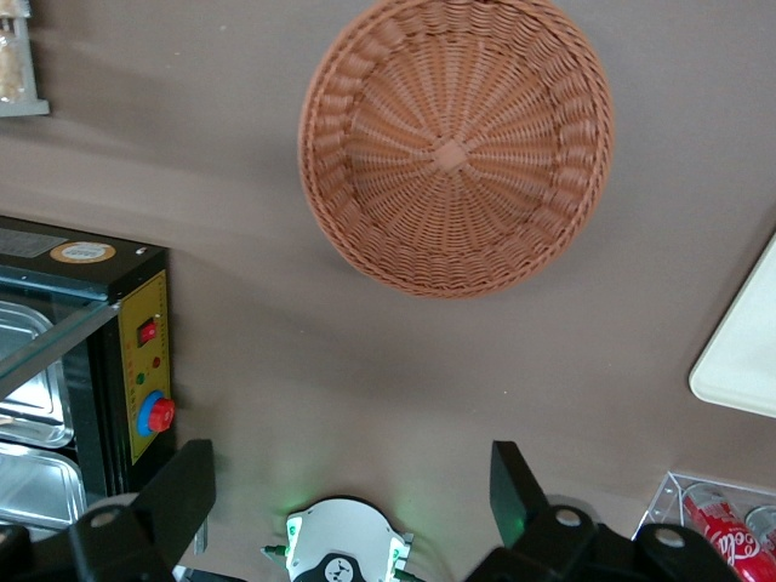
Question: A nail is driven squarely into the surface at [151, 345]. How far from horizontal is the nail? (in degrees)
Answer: Approximately 0 degrees.

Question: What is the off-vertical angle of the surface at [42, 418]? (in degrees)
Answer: Approximately 83 degrees.

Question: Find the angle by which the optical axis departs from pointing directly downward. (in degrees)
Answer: Approximately 25 degrees.

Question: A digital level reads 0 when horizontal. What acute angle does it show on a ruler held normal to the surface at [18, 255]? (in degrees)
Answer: Approximately 0 degrees.

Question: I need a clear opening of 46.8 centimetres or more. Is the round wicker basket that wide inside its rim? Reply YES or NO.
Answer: NO.

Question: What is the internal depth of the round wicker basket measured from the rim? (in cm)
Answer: Approximately 4.6 centimetres.

